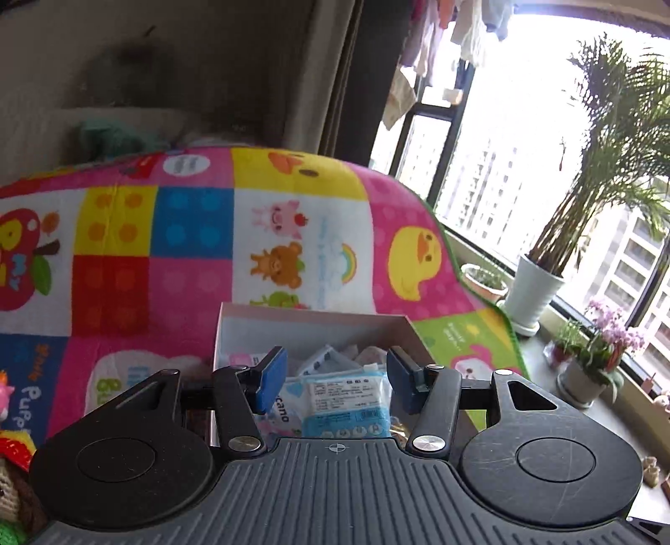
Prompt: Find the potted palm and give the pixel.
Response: column 539, row 288

